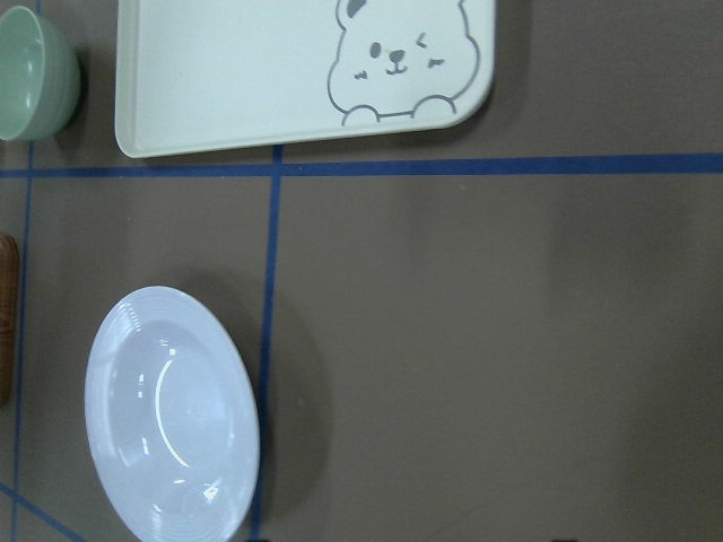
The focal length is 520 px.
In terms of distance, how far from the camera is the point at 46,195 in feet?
2.00

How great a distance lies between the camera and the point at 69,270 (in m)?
0.58

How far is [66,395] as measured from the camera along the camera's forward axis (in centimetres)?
58.0

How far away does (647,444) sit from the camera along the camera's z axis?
270 mm

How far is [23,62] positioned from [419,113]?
497 mm

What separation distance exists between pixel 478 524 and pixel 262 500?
0.597ft

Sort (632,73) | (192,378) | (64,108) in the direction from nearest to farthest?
(632,73)
(192,378)
(64,108)

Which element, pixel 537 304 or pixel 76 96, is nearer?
pixel 537 304

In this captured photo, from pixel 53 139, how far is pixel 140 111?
17.0 cm

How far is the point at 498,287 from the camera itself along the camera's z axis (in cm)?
31.4

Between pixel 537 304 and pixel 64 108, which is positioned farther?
pixel 64 108

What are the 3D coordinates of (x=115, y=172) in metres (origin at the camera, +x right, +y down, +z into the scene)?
(-0.252, -0.099, 0.533)

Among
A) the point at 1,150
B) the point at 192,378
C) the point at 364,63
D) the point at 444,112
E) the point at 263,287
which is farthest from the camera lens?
the point at 1,150

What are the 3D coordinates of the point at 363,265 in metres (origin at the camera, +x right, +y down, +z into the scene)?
(0.001, -0.002, 0.367)

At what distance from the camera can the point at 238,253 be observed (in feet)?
1.42

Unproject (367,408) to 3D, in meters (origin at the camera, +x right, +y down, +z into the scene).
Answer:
(0.004, 0.097, 0.363)

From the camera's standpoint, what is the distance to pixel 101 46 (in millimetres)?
548

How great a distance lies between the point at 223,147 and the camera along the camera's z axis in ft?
1.40

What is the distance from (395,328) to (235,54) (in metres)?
0.27

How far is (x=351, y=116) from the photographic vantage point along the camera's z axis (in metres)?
0.37

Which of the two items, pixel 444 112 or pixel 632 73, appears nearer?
pixel 632 73

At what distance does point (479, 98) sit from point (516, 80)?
0.02 metres

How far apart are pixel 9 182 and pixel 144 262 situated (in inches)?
11.88
